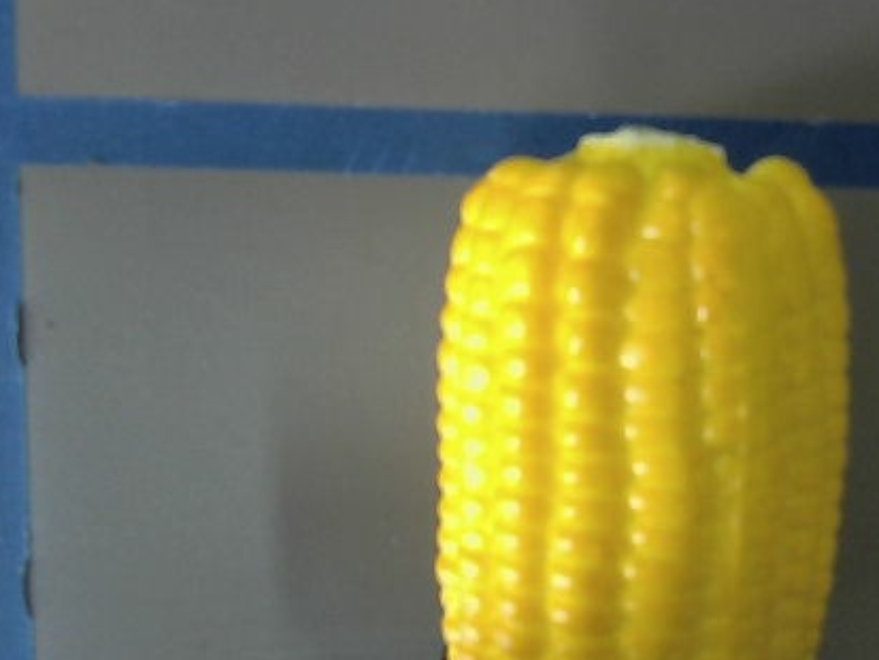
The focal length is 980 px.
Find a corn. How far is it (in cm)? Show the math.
Location: (641, 424)
Edge pixels: (442, 488), (840, 492)
Size in pixels = √((840 - 442)² + (492 - 488)²) = 398 px
True size ≈ 4.9 cm
Distance = focal length × true size / size in pixels = 980 × 4.9 / 398 = 12.1 cm
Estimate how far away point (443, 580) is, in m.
0.126
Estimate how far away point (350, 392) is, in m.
0.151
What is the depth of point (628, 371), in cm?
11.0
